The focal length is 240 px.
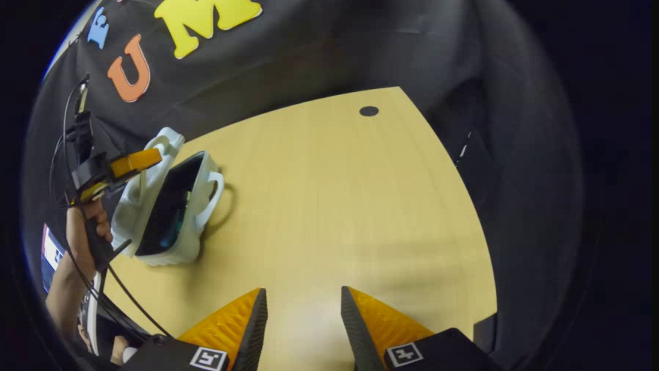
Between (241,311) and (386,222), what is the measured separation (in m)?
0.283

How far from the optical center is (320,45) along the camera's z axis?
56.4 cm

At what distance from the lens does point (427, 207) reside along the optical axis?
0.352 meters

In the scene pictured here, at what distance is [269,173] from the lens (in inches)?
19.95

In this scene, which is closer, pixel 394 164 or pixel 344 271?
pixel 344 271

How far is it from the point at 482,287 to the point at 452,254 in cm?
7.5

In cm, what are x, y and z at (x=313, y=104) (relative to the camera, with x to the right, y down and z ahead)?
(-4.4, -28.6, 69.0)

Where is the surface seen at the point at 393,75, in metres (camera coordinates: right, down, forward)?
(0.211, -0.394, 0.646)

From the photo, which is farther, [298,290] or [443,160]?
[443,160]

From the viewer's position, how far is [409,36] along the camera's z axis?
53.2 centimetres

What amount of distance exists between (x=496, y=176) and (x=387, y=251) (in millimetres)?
750

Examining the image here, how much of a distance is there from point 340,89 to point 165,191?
651mm

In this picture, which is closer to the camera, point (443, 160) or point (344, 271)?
point (344, 271)

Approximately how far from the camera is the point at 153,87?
63.3 centimetres

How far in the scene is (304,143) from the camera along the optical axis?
55.2 centimetres

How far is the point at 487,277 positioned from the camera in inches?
9.64

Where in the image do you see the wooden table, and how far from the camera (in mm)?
(329,207), 400 mm

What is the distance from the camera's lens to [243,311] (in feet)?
0.344

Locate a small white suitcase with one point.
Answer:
[151,221]
